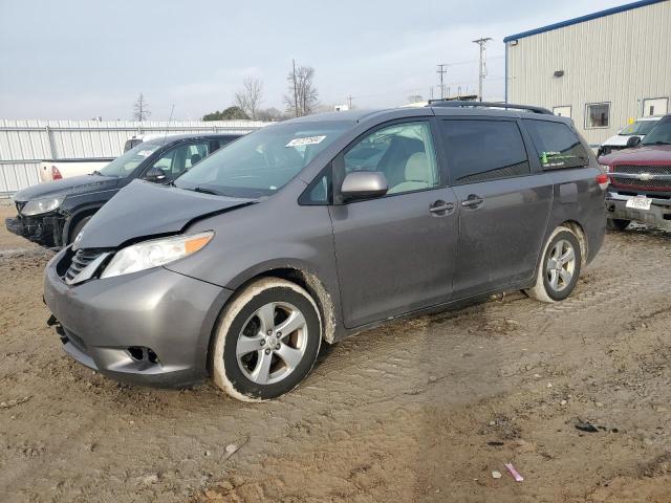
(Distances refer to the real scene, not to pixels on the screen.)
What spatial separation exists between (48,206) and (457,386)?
550cm

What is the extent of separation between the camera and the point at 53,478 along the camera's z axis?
2561 millimetres

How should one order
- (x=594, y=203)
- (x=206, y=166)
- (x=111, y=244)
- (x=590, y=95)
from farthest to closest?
(x=590, y=95) → (x=594, y=203) → (x=206, y=166) → (x=111, y=244)

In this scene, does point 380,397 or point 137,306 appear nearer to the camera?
point 137,306

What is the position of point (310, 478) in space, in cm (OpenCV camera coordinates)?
(-12, 109, 252)

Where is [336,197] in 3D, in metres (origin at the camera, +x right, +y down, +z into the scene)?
(0.00, -0.35, 3.37)

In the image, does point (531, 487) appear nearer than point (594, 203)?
Yes

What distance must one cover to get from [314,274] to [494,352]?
1.60m

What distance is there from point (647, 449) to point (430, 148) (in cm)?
235

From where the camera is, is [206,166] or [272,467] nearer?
[272,467]

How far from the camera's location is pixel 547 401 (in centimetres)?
319

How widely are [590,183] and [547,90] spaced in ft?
68.7

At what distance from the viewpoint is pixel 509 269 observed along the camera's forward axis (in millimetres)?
4430

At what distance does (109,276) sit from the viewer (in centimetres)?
290

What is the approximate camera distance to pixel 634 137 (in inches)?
340

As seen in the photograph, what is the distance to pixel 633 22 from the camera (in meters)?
20.2

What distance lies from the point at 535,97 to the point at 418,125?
22921 millimetres

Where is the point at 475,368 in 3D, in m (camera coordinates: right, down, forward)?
(0.98, 0.82, 3.68)

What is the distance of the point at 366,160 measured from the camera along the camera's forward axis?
3670 mm

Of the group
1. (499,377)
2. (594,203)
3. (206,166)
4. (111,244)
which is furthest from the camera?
(594,203)

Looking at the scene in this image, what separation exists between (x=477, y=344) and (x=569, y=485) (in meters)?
1.70

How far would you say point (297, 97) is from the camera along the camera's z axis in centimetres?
4800

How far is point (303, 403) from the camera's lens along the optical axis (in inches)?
126
